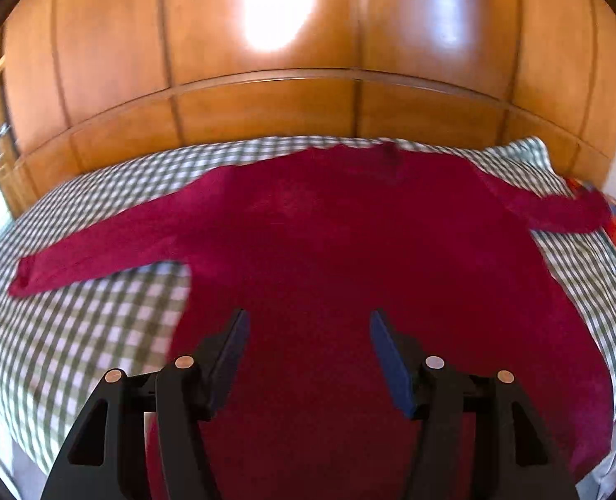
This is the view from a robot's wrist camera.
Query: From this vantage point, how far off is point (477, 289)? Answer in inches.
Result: Its depth is about 7.9 inches.
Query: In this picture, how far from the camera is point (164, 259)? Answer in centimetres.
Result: That's 23.6 centimetres.
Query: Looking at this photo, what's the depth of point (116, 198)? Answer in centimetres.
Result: I'd estimate 36.1 centimetres.
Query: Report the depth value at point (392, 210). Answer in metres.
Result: 0.277 metres.
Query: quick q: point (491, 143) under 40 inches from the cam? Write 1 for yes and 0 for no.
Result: 1
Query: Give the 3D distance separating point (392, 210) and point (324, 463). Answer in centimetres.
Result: Somewhere around 25.3 centimetres.
